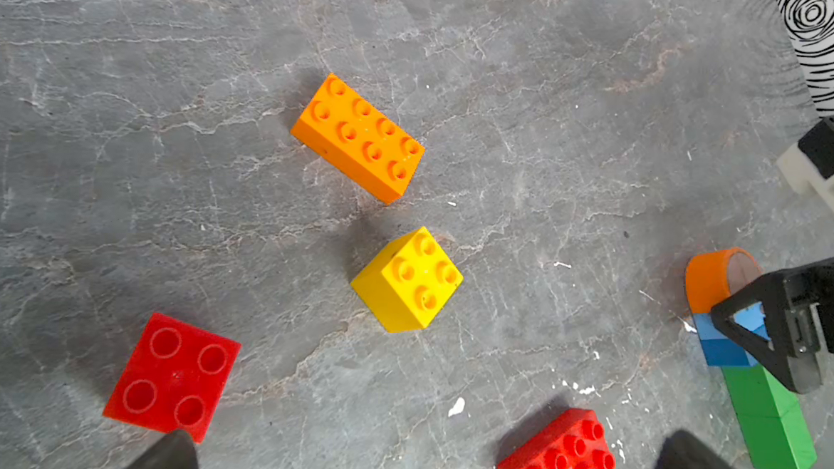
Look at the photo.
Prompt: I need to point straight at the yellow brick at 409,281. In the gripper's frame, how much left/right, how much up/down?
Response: left: 0.009 metres, down: 0.045 metres

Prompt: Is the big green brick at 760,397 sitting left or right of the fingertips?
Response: right

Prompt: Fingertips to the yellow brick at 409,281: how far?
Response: 0.114 metres

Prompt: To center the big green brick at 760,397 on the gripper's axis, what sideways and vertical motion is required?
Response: right: 0.245 metres, down: 0.208 metres

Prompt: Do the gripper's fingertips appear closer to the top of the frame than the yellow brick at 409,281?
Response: no

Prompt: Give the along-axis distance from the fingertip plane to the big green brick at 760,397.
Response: 0.183 metres

